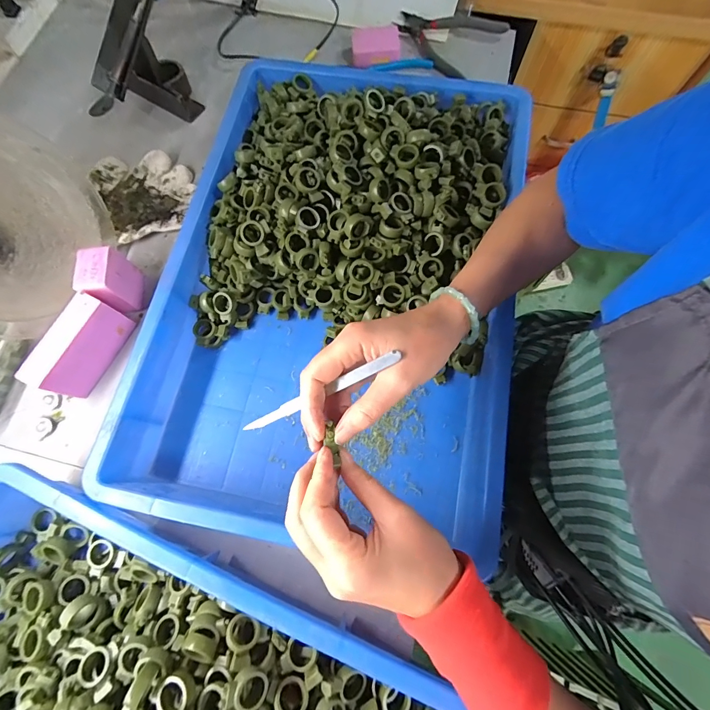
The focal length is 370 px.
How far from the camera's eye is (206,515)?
323 mm

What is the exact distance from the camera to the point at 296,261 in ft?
1.316

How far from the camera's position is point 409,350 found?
0.859ft

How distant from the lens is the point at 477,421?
15.11 inches

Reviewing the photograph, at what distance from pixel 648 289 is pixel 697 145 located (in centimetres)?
9.0

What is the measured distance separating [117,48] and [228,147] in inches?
9.06

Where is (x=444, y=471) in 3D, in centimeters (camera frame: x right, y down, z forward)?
(9.6, 12.6, 39.4)

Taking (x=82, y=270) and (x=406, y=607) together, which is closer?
(x=406, y=607)

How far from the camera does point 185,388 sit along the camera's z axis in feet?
1.439

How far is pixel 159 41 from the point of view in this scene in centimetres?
61.9

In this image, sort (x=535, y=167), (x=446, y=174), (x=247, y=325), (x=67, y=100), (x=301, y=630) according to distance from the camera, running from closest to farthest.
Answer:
(x=301, y=630), (x=446, y=174), (x=247, y=325), (x=67, y=100), (x=535, y=167)

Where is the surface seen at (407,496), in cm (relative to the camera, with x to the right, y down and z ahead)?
(5.6, 15.0, 38.8)

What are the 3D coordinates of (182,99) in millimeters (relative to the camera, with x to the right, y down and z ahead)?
(-256, -379, 544)

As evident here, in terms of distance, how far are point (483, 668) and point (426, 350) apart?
7.99 inches

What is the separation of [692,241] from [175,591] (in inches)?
18.87

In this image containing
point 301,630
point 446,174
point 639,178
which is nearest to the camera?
point 639,178

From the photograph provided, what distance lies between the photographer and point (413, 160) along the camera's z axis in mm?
405

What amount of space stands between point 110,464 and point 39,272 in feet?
0.930

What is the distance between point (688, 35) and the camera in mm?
610

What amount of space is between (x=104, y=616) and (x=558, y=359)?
21.41 inches

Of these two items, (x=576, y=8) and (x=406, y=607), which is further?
(x=576, y=8)

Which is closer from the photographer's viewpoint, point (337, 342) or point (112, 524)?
point (337, 342)

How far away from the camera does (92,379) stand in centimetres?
43.1
